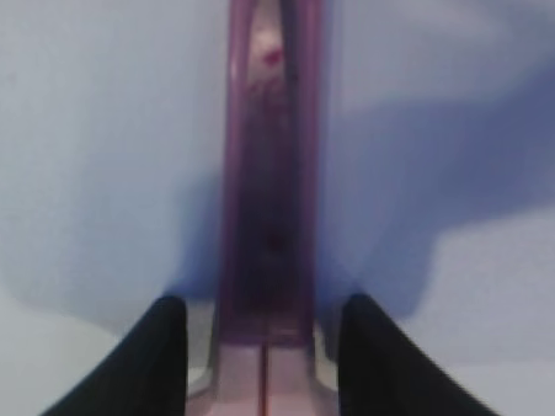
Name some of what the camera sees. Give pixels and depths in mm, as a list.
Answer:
- purple blade cover (272,150): 103 mm

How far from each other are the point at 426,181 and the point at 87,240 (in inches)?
2.48

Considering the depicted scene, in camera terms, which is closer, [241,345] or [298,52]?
[298,52]

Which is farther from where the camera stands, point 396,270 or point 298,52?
point 396,270

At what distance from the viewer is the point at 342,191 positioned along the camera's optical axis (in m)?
0.108

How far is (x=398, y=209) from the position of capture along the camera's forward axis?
11.0 centimetres

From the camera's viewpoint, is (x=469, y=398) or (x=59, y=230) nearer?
(x=469, y=398)

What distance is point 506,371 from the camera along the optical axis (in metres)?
0.126

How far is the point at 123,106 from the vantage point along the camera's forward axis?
101mm

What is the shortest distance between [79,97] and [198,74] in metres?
0.021

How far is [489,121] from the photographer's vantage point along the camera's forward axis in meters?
0.102

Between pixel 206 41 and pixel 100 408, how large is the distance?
5.6 centimetres

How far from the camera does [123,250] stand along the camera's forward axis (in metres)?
0.114

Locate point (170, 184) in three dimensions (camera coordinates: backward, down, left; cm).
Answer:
(-10.8, -0.4, 1.9)

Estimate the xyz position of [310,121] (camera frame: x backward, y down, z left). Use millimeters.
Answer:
(-101, -15, -6)

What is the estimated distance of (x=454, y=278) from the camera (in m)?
0.116

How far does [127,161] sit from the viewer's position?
106 millimetres

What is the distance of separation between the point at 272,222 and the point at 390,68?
33 mm
